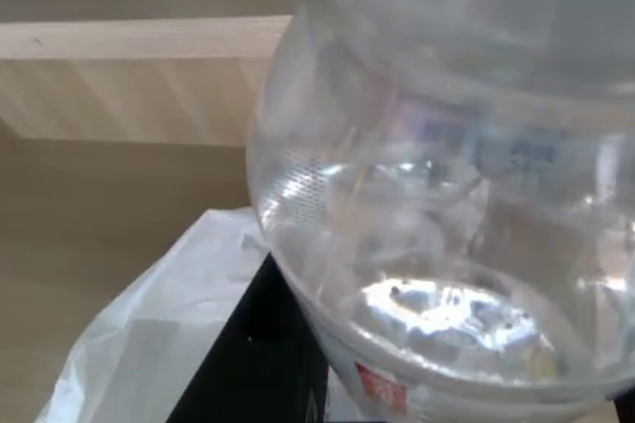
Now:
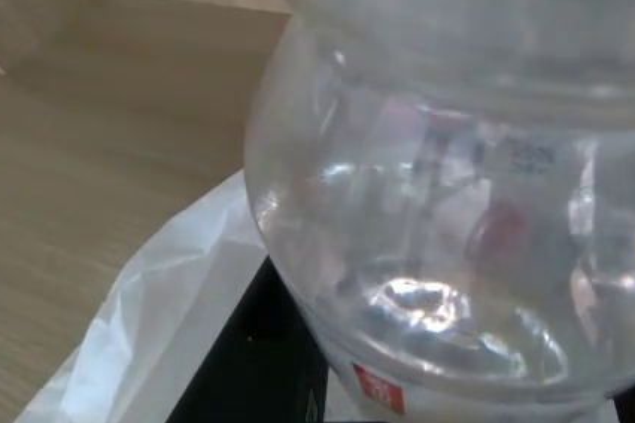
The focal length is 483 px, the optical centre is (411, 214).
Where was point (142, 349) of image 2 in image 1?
[90, 394]
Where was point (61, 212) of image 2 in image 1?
[12, 322]
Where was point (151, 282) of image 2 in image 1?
[91, 353]
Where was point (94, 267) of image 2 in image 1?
[44, 357]
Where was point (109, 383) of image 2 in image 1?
[72, 417]
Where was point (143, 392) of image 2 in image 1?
[93, 420]
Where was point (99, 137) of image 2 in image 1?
[33, 261]
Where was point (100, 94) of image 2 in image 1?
[29, 226]
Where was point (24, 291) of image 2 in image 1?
out of view
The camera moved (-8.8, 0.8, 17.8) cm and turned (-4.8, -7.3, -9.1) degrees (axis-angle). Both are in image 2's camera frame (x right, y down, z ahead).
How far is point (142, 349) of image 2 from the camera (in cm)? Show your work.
Same point in image 1: (90, 394)
Lens distortion: small
With the camera's turn undone = (90, 394) rotated by (4.8, 7.3, 9.1) degrees = (159, 295)
Parallax in y = 295 − 349 = -54 px
Pixels from centre = 295 − 214 = 81 px
Depth = (focal length × move down − pixels from centre × move ahead) / parallax = (483 × 0.8 − 81 × 17.8) / (-54) = (386.4 − 1441.8) / (-54) = -1055.4 / (-54) = 19.5 cm
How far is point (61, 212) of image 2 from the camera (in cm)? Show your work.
Same point in image 1: (12, 322)
Lens distortion: too large to triangulate
Depth by eye ≈ 35.1 cm
